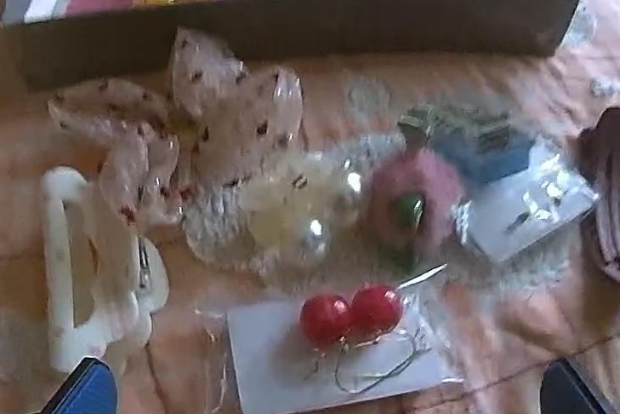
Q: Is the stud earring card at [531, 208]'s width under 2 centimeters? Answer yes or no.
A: no
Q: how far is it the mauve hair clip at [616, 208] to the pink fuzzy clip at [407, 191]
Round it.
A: about 11 centimeters
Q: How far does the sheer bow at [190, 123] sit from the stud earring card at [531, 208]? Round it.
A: about 14 centimeters
